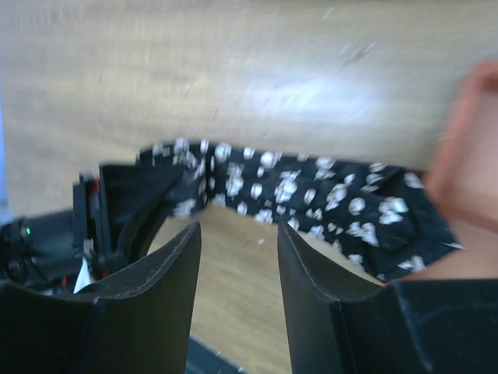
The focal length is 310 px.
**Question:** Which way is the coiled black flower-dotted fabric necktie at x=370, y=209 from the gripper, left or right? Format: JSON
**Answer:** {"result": "right"}

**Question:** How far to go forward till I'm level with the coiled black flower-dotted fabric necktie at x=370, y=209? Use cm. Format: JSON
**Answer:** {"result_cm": 4.2}

